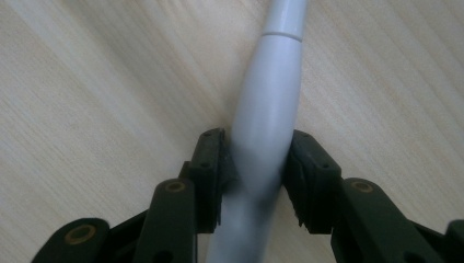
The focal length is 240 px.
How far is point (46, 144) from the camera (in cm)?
11.5
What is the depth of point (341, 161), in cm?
11.6
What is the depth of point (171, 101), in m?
0.112
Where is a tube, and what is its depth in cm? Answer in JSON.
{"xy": [263, 125], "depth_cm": 8.2}
